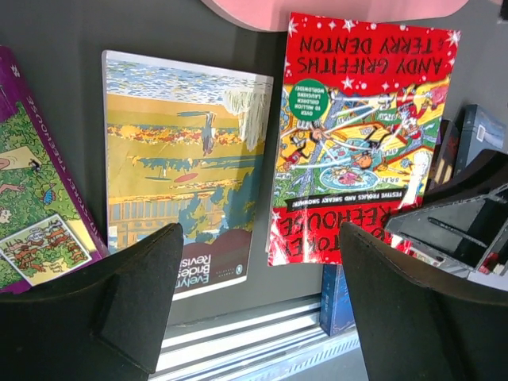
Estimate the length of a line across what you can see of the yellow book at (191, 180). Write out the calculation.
Physical size ≈ 12.7 cm
Opposite edges: (106, 170), (257, 189)
Size in the image = √((257 − 106)² + (189 − 170)²) = 152 px
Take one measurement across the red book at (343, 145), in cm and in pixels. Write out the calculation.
Physical size ≈ 13.2 cm
Opposite edges: (279, 138), (433, 156)
Size in the image = √((433 − 279)² + (156 − 138)²) = 155 px
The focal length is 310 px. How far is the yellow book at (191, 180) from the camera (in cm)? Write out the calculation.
Depth = focal length × physical size ÷ size in the image = 310 × 12.7 ÷ 152 = 25.9 cm
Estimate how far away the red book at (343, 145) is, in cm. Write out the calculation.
Depth = focal length × physical size ÷ size in the image = 310 × 13.2 ÷ 155 = 26.4 cm
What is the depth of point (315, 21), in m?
0.23
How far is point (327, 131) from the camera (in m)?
0.25
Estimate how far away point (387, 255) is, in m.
0.10
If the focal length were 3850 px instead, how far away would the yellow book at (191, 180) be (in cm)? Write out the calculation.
Depth = focal length × physical size ÷ size in the image = 3850 × 12.7 ÷ 152 = 321.7 cm
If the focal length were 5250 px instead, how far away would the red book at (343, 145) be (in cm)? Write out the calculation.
Depth = focal length × physical size ÷ size in the image = 5250 × 13.2 ÷ 155 = 447.1 cm
